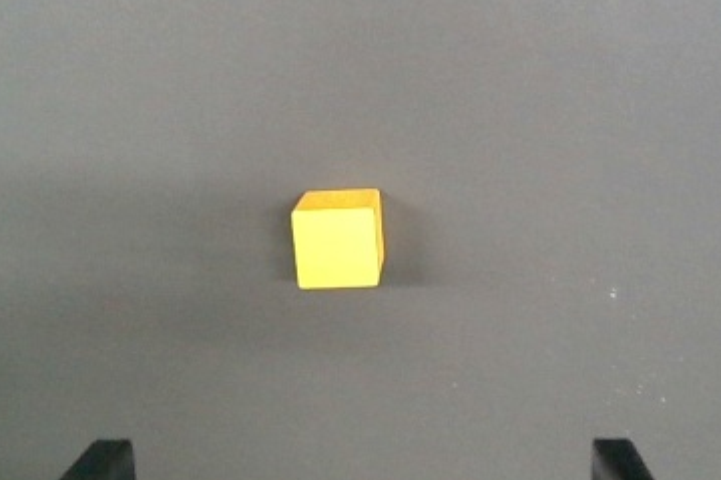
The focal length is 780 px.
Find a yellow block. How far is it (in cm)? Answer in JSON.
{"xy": [338, 229], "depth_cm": 47.2}
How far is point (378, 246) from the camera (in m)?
0.49
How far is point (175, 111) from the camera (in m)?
0.51
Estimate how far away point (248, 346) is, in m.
0.55
